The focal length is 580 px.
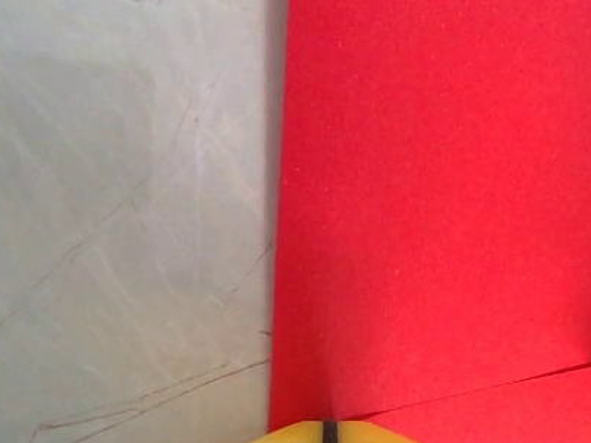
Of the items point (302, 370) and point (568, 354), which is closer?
point (302, 370)

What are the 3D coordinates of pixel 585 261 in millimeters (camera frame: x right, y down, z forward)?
(58, 8, 112)

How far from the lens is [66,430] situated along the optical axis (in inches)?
3.05

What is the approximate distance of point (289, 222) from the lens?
86 millimetres

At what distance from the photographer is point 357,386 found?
94 millimetres

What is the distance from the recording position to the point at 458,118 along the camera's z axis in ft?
0.313

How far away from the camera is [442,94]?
0.093 meters

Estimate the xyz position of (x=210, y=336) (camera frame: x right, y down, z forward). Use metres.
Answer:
(-0.012, 0.017, 0.084)

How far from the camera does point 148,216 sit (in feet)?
0.257

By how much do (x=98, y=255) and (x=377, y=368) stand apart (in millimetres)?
48

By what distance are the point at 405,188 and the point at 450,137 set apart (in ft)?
0.040

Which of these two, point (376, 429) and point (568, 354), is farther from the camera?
point (568, 354)

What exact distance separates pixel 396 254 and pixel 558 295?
0.039 meters

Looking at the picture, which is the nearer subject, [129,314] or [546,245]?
[129,314]

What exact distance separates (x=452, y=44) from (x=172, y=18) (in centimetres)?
4.5

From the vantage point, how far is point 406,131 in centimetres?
9.2

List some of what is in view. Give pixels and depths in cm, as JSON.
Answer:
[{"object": "sheet", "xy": [481, 147], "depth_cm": 9.8}]

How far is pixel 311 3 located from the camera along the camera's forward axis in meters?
0.083
